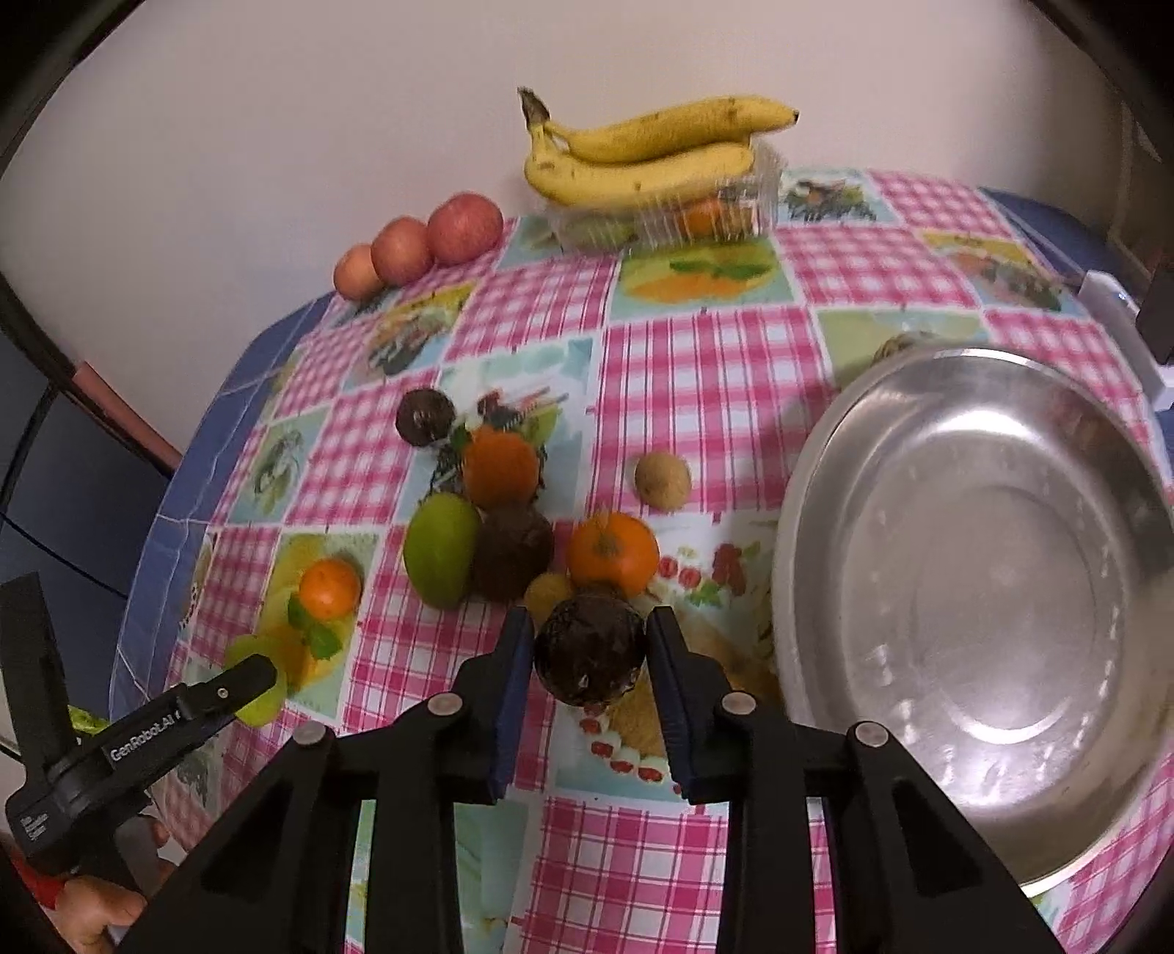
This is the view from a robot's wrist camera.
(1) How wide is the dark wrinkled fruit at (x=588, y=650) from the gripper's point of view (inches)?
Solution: About 1.1 in, judging by the image.
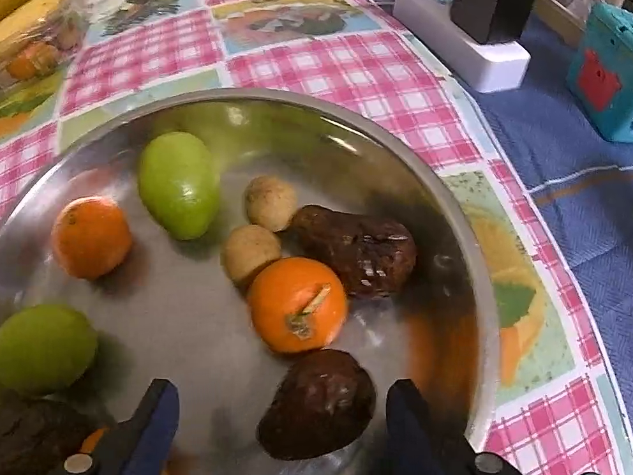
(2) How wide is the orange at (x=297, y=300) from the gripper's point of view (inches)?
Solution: About 1.3 in, judging by the image.
